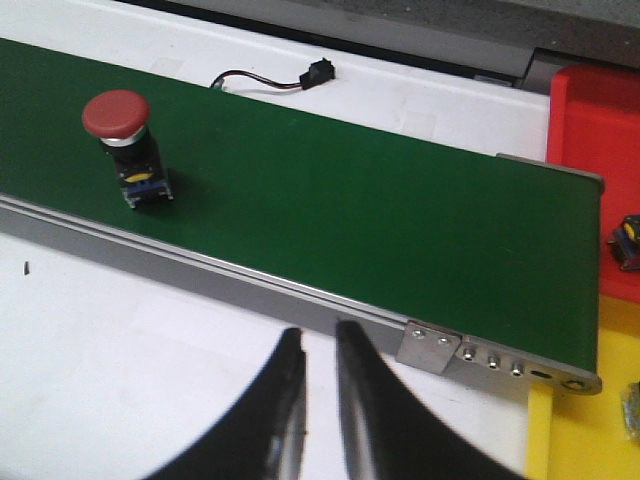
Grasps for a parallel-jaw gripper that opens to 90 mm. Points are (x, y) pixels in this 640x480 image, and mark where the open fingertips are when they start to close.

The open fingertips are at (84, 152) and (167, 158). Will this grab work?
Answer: Yes

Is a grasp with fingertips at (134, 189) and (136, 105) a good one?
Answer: Yes

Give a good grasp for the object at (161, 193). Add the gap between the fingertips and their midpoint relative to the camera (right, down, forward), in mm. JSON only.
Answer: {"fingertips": [[82, 162], [176, 128]], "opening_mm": 59, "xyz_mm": [-116, -52, 308]}

